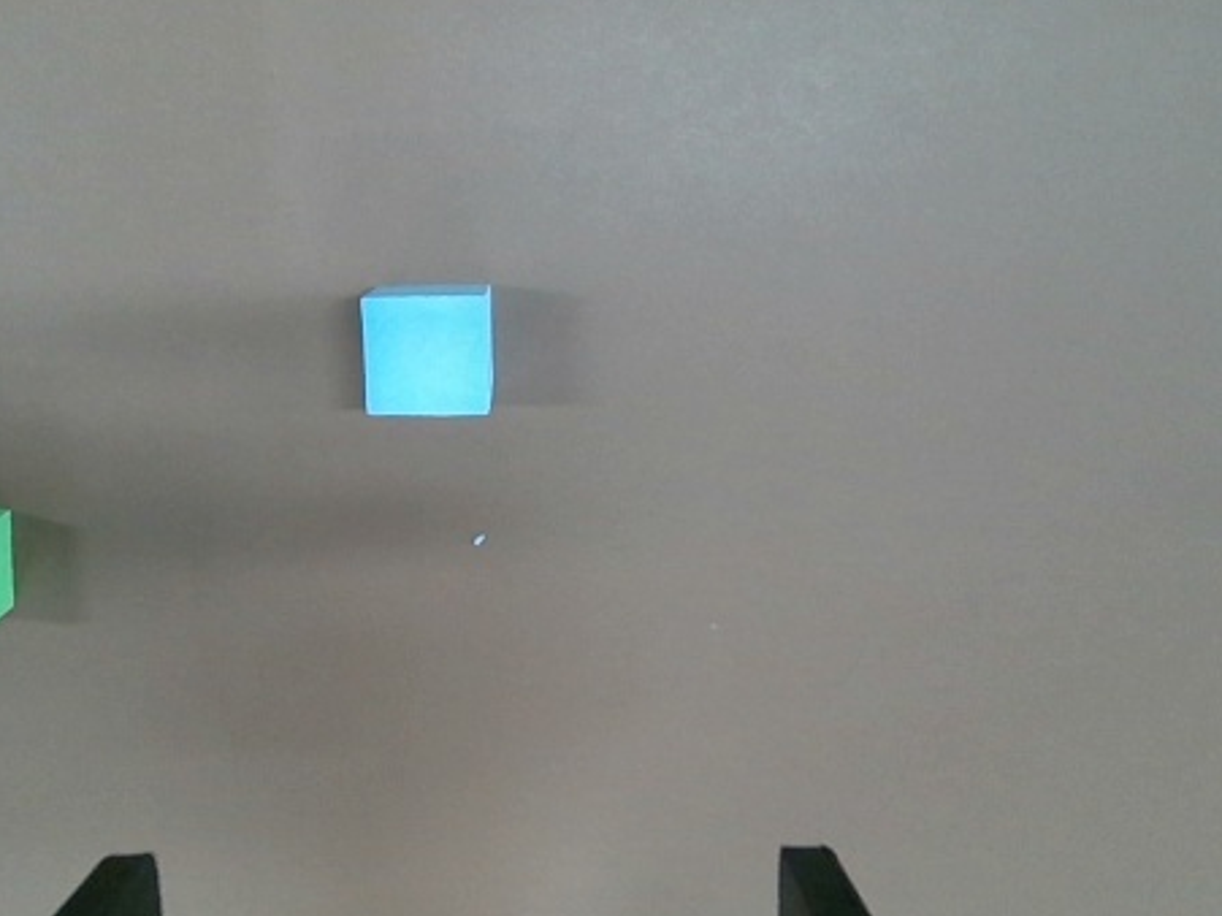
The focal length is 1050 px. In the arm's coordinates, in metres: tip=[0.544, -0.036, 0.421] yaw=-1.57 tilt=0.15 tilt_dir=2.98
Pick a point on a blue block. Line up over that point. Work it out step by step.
Blue block: pixel (429, 331)
Going straight down, the gripper lands at: (530, 393)
Gap right in the image ≈ -0.047 m
Gap up in the image ≈ 0.041 m
Image right, in the arm's axes = (cos(yaw), sin(yaw)) = (cos(-1.57), sin(-1.57)) = (0.001, -1.000)
Image up, in the arm's axes = (-sin(yaw), cos(yaw)) = (1.000, 0.001)
Move = gap right × image right + gap up × image up = -0.047 × (0.001, -1.000) + 0.041 × (1.000, 0.001) = (0.041, 0.047) m
Goal = tip + move = (0.544, -0.036) + (0.041, 0.047) = (0.585, 0.011) m
Distance to move = √(0.041² + 0.047²) = 0.062 m
Already lined up (within 0.02 m)? 0.062 ≥ 0.02, so no
